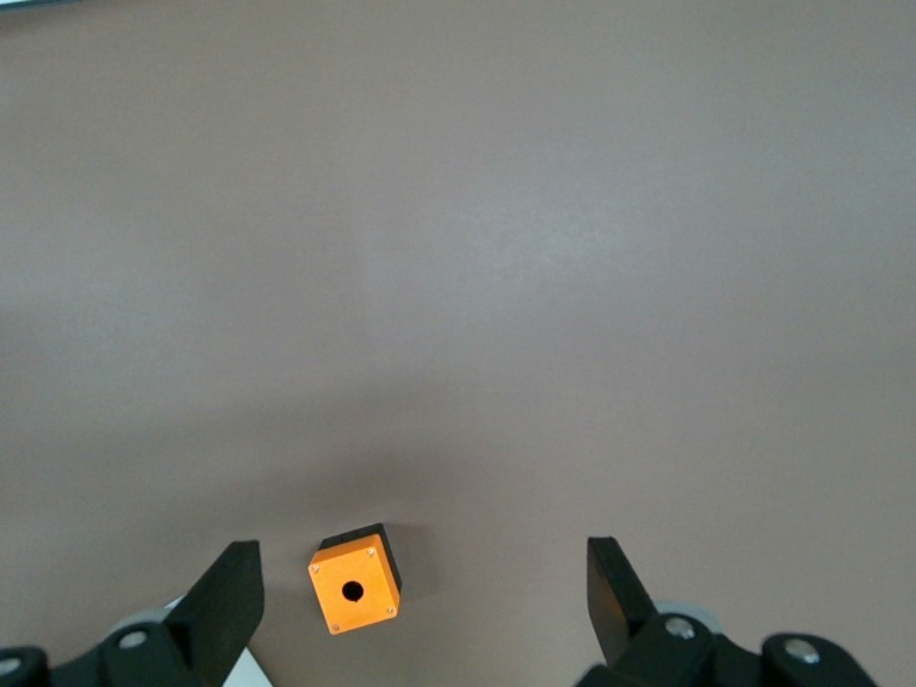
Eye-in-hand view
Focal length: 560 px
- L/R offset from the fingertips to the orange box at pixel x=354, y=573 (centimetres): 9 left
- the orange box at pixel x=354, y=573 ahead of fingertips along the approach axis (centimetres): 37
